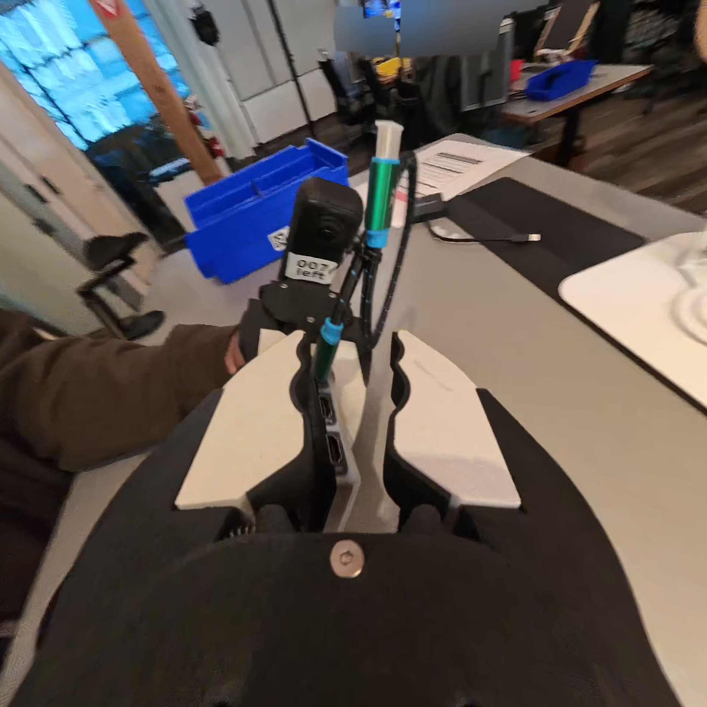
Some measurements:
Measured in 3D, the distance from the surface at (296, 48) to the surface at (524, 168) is 6.715 m.
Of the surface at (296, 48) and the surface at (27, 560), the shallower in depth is the surface at (27, 560).
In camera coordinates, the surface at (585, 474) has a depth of 0.207 m.
